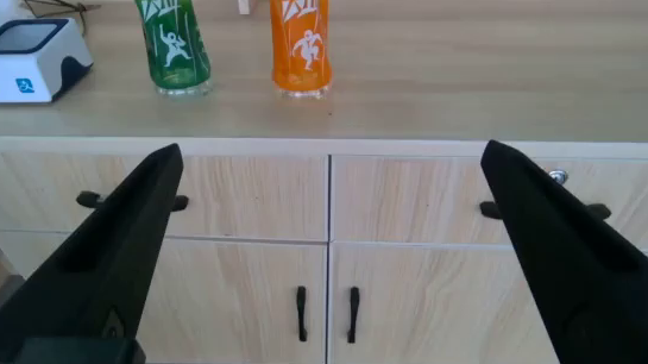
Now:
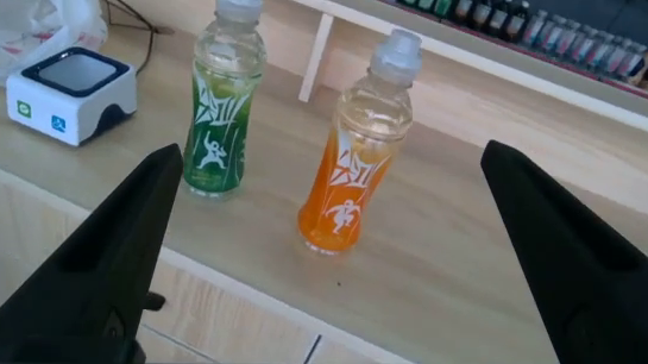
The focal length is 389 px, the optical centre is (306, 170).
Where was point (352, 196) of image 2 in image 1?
[308, 26]
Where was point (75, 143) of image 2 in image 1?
[48, 98]
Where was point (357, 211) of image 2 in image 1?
[319, 40]
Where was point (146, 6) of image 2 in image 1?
out of view
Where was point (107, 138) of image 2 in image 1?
[76, 90]
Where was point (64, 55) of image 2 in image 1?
[2, 30]
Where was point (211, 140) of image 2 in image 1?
[166, 33]
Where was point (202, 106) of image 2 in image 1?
[144, 0]
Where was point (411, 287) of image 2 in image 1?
[395, 99]
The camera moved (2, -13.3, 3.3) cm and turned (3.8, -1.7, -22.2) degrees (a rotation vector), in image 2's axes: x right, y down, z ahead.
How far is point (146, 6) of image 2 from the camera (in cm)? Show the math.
Match in image 1: out of view, so can't triangulate
Depth ≈ 79.3 cm
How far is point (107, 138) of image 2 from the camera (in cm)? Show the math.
Match in image 1: (76, 90)
Lens distortion: small
Without the rotation = (76, 90) rotated by (-3.8, 1.7, 22.2) degrees = (136, 41)
Shift in y = 41 - 138 = -97 px
Pixels from centre = 41 - 170 = -129 px
Depth = (focal length * move down - pixels from centre * move ahead) / shift = (389 * (-13.3) - (-129) * 3.3) / (-97) = (-5173.7 - (-425.7)) / (-97) = -4748 / (-97) = 48.9 cm
